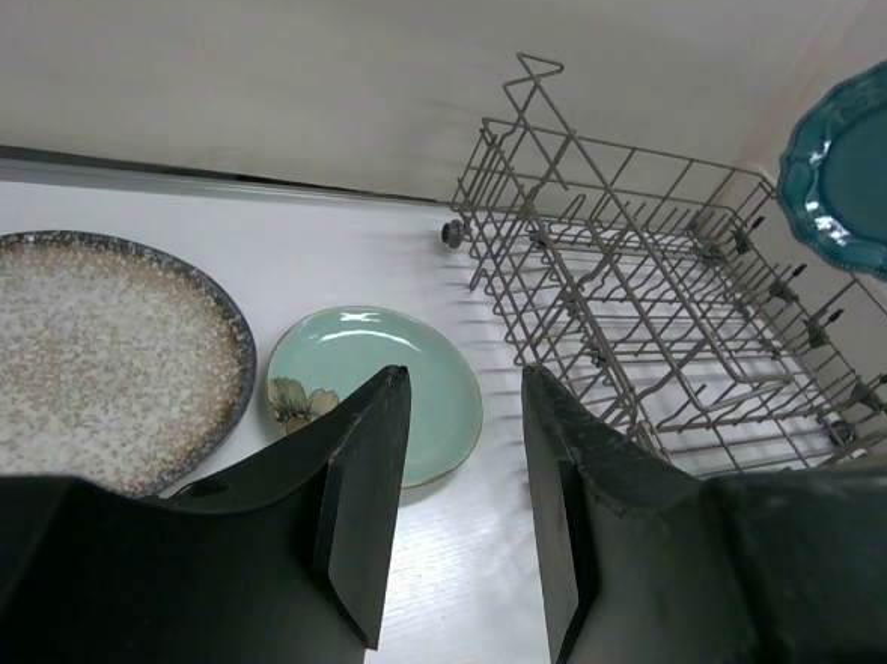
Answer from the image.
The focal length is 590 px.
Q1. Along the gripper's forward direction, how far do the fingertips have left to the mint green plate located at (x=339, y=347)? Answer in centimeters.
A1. 24.6 centimeters

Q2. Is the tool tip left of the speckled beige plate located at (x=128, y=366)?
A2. No

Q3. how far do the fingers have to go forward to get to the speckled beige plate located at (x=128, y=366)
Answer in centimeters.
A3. 18.0 centimeters

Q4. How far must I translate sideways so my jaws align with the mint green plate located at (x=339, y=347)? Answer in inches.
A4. Left 5.2 inches

